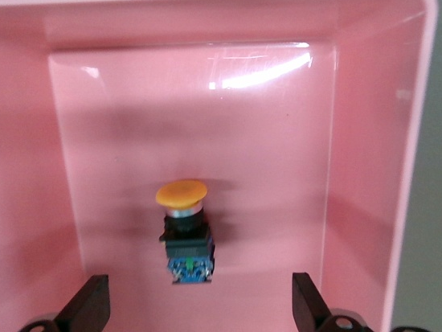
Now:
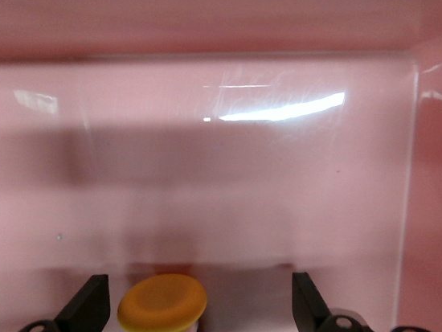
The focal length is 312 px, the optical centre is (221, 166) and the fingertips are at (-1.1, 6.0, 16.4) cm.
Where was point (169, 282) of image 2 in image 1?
[185, 183]
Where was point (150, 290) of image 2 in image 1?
[174, 186]
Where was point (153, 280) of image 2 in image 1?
[175, 186]
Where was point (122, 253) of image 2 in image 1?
[156, 171]
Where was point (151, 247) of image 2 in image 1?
[173, 167]
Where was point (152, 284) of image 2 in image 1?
[175, 184]
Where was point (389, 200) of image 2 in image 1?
[320, 132]
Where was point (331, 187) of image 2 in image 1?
[283, 125]
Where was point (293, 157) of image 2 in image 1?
[259, 107]
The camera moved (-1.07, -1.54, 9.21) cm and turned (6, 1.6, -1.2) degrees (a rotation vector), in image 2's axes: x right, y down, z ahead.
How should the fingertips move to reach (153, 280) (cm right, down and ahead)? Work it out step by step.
In image 1: (175, 186)
Lens distortion: small
With the camera's turn undone = (175, 186) rotated by (-6, -1.6, 1.2) degrees = (165, 218)
Disparity in y = 218 - 280 = -62 px
Pixels from centre = 218 - 166 = 52 px
Depth = (focal length * move down - pixels from centre * move ahead) / disparity = (312 * (-1.54) - 52 * 9.21) / (-62) = (-480.48 - 478.92) / (-62) = -959.4 / (-62) = 15.5 cm
Right of the camera = (x - centre x) * depth / focal length = (153 - 221) * 15.5 / 312 = -3.4 cm
Down from the camera = (y - centre y) * depth / focal length = (280 - 166) * 15.5 / 312 = 5.7 cm
From the fingertips = (right, down, depth) - fingertips = (-3.4, 5.7, 15.5) - (-1.1, 6.0, 16.4) = (-2.3, -0.3, -0.9) cm
If I closed now, would that point be between the fingertips? maybe
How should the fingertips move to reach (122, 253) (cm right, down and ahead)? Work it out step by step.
In image 1: (156, 171)
Lens distortion: small
With the camera's turn undone = (156, 171) rotated by (-6, -1.6, 1.2) degrees = (146, 203)
Disparity in y = 203 - 253 = -50 px
Pixels from centre = 203 - 166 = 37 px
Depth = (focal length * move down - pixels from centre * move ahead) / disparity = (312 * (-1.54) - 37 * 9.21) / (-50) = (-480.48 - 340.77) / (-50) = -821.25 / (-50) = 16.4 cm
Right of the camera = (x - centre x) * depth / focal length = (122 - 221) * 16.4 / 312 = -5.2 cm
Down from the camera = (y - centre y) * depth / focal length = (253 - 166) * 16.4 / 312 = 4.6 cm
From the fingertips = (right, down, depth) - fingertips = (-5.2, 4.6, 16.4) - (-1.1, 6.0, 16.4) = (-4.1, -1.4, 0.0) cm
If I closed now, would that point be between the fingertips? maybe
